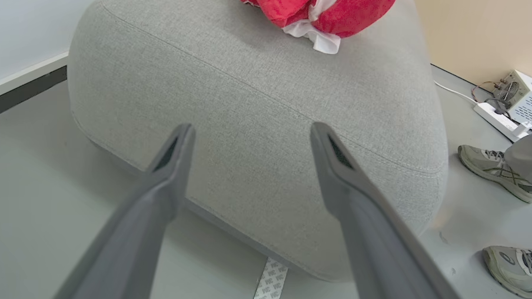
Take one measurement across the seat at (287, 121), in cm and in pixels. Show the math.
True size ≈ 54.2 cm
Opposite edges: (66, 82), (447, 150)
Size in the image = √((447 − 66)² + (150 − 82)²) = 387 px
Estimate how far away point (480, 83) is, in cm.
146.2
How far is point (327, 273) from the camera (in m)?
0.407
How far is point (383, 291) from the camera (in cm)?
5.7
